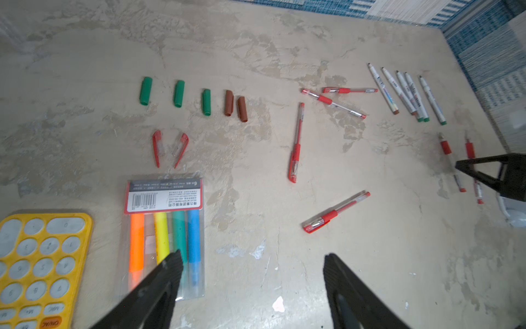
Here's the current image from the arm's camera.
[request] How far are the tips of the gripper jaws from the red pen at (294, 156)? Measure in cm. Answer in a sentence.
[reply] Measured from the fingertips, the red pen at (294, 156) is 23.5 centimeters away.
[request] wrist camera vertical offset from the gripper's centerline to the green cap at (179, 86)
Measure in cm. Answer in a sentence.
[reply] In tool coordinates, the vertical delta from the gripper's pointing axis to the green cap at (179, 86) is 5.3 centimeters up.
[request] How far should the hand move laterally to line up with the green cap at (179, 86)? Measure in cm. Answer in a sentence.
[reply] Measured sideways from the fingers, the position of the green cap at (179, 86) is 11.9 centimeters to the left.
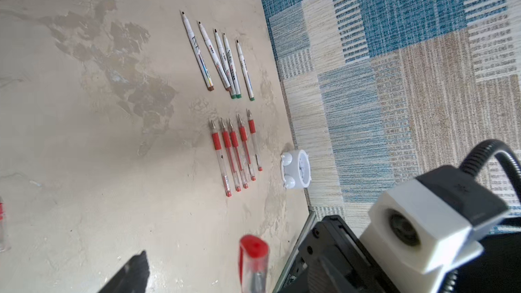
[request] How far are the tips of the gripper jaws from the pen at (187, 27)? Measure in cm. Answer in a sentence.
[reply] Measured from the fingertips, the pen at (187, 27) is 39.4 centimeters away.
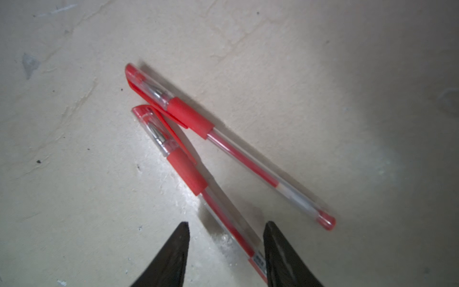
[request] How far are the tips of the gripper jaws from the red pen at (163, 101)? Measure in cm. Answer in a sentence.
[reply] Measured from the fingertips, the red pen at (163, 101) is 8.4 centimeters away.
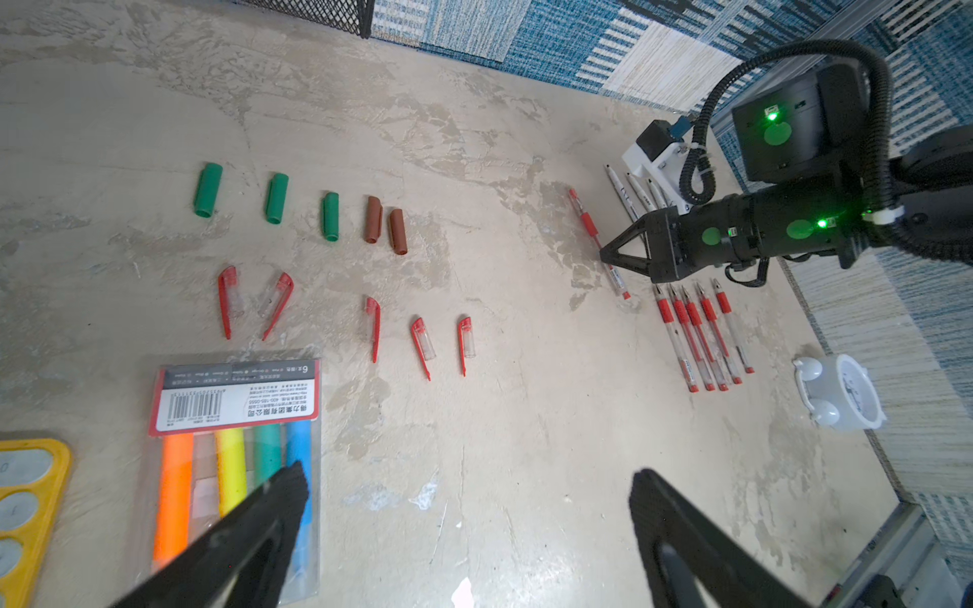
[request] How far are the tips of the gripper jaws from the brown cap at (373, 216)? Measure in cm. Answer in a sentence.
[reply] Measured from the fingertips, the brown cap at (373, 216) is 26.7 centimeters away.
